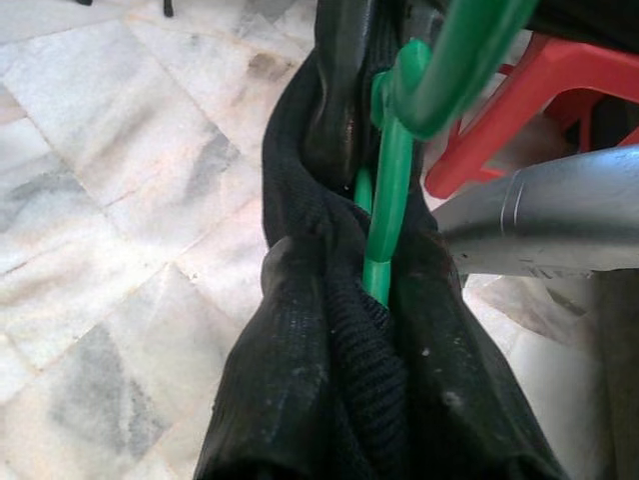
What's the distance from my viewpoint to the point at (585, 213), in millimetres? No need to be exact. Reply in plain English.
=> The point at (585, 213) is at a depth of 291 millimeters.
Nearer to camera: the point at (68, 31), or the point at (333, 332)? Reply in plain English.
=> Of the point at (333, 332) and the point at (68, 31), the one nearer the lens is the point at (333, 332).
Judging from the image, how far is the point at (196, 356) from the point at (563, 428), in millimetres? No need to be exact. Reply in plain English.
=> The direct distance between the point at (196, 356) and the point at (563, 428) works out to 771 millimeters.
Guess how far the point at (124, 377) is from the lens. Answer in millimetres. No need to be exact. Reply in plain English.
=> In camera coordinates, the point at (124, 377) has a depth of 740 millimeters.
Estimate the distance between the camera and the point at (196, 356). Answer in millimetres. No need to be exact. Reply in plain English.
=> Along the camera's viewing axis, the point at (196, 356) is 770 millimeters out.
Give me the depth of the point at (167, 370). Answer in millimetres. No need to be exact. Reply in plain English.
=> Relative to the camera, the point at (167, 370) sits at a depth of 755 millimeters.
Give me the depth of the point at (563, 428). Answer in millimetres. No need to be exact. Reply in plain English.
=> The distance from the camera to the point at (563, 428) comes out to 832 millimeters.
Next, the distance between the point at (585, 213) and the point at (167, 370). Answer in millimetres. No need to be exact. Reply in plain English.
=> The point at (585, 213) and the point at (167, 370) are 719 millimeters apart.
